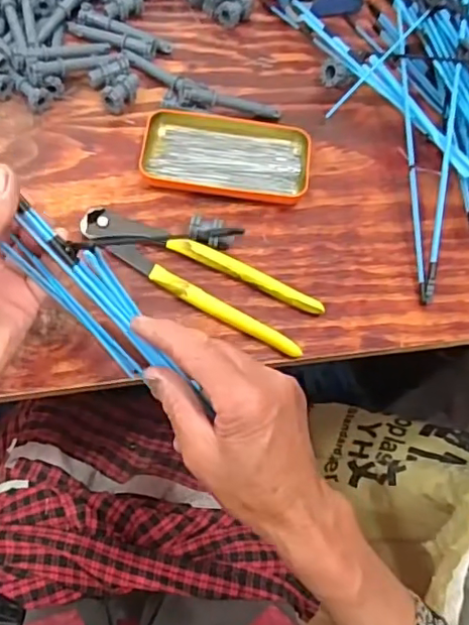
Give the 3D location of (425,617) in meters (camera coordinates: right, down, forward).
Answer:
(0.110, 0.178, 0.346)

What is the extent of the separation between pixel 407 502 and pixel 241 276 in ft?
1.233

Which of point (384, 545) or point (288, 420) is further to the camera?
point (384, 545)

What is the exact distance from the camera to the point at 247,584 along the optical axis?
56.9 centimetres

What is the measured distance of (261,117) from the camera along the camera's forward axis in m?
0.576

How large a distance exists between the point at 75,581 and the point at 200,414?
0.312 meters

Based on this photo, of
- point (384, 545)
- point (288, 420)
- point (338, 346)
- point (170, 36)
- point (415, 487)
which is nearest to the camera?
point (288, 420)

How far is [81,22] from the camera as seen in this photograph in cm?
59.3

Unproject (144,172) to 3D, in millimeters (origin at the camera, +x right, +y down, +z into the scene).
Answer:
(-80, -121, 517)

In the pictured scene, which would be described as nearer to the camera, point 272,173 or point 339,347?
point 339,347

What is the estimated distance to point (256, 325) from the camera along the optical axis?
468 millimetres

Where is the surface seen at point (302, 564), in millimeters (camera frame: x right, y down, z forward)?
(37, 142, 329)

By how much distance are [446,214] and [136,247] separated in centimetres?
27.6

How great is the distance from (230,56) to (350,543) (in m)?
0.477

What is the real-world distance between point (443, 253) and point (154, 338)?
0.307m

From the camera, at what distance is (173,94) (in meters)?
0.553

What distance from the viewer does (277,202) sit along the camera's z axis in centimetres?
52.9

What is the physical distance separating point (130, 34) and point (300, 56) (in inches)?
6.74

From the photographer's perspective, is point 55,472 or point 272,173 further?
point 55,472

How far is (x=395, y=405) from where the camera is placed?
1192 mm

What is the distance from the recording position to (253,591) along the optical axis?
1.859 ft

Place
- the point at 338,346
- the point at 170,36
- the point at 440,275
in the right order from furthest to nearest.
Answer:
the point at 170,36 → the point at 440,275 → the point at 338,346

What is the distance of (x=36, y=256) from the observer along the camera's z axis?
365 millimetres
